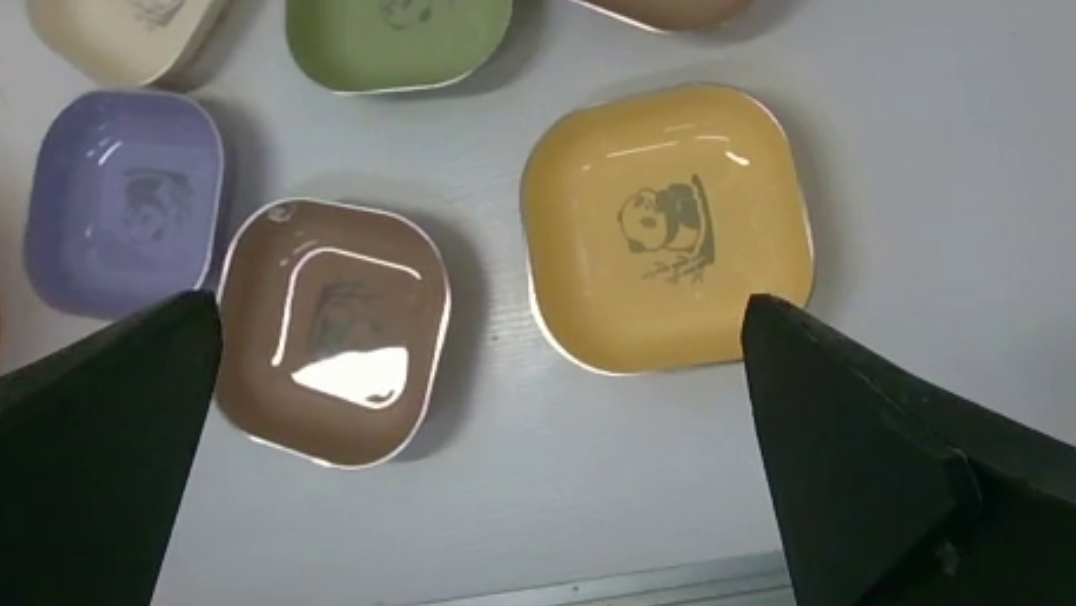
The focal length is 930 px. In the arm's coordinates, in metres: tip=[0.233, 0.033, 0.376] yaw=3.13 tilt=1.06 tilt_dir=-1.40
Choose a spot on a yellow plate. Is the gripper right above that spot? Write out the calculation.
Yellow plate: pixel (666, 217)
Going straight down, the gripper lands at: (722, 337)
Offset right in the image ≈ -0.029 m
Offset up in the image ≈ 0.065 m
Image right, in the arm's axes = (cos(yaw), sin(yaw)) = (cos(3.13), sin(3.13)) = (-1.000, 0.012)
Image up, in the arm's axes = (-sin(yaw), cos(yaw)) = (-0.012, -1.000)
Move = offset right × image right + offset up × image up = -0.029 × (-1.000, 0.012) + 0.065 × (-0.012, -1.000) = (0.028, -0.065) m
New position = tip + move = (0.233, 0.033) + (0.028, -0.065) = (0.261, -0.032) m
Distance to move = √(0.028² + (-0.065)²) = 0.071 m
Lined up (within 0.02 m)? 0.071 ≥ 0.02, so no
